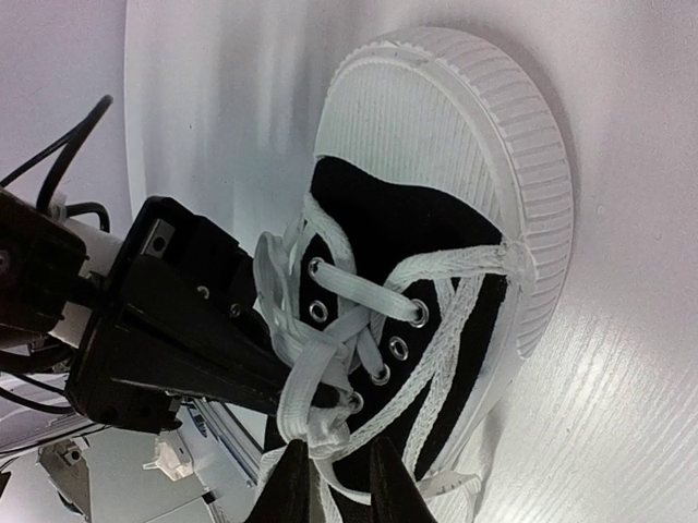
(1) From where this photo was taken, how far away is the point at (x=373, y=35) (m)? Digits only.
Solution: 0.14
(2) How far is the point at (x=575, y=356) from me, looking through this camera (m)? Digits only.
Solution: 0.11
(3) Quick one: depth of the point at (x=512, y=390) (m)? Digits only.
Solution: 0.14
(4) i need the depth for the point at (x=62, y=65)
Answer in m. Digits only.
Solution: 0.43
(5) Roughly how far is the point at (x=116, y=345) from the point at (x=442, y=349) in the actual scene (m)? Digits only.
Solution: 0.11
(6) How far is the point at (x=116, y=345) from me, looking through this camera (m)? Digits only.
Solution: 0.12
